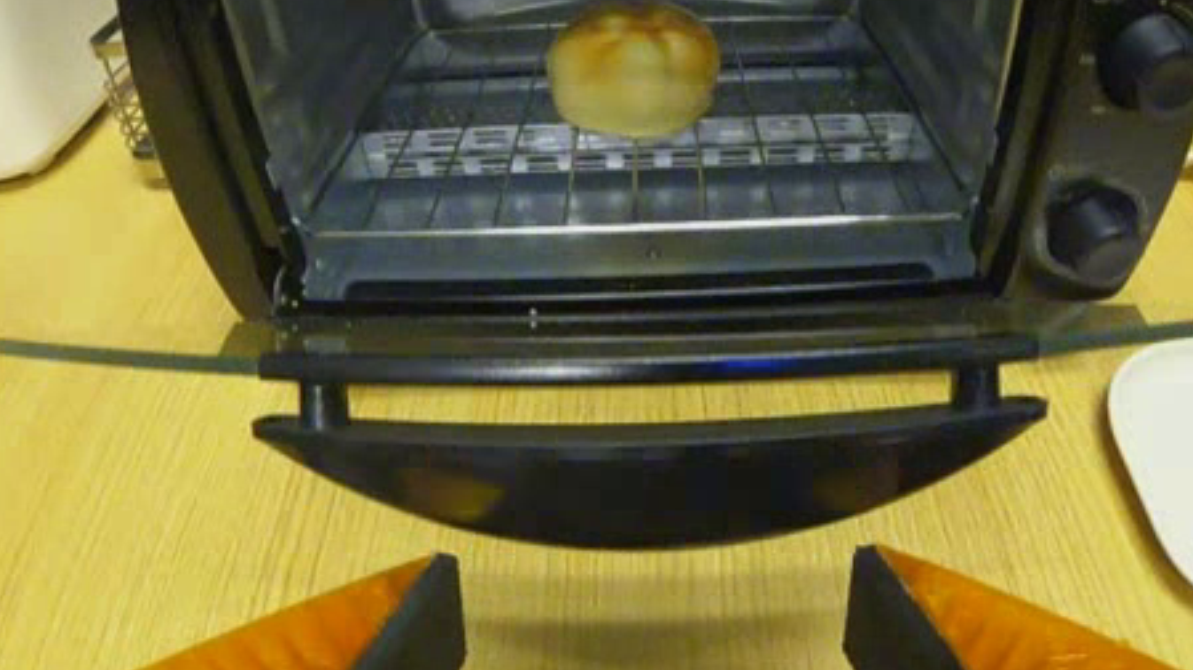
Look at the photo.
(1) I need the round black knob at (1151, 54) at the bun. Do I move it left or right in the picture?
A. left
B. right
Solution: A
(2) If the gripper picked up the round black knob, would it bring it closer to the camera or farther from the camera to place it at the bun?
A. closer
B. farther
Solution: B
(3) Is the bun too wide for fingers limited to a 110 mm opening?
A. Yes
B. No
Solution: B
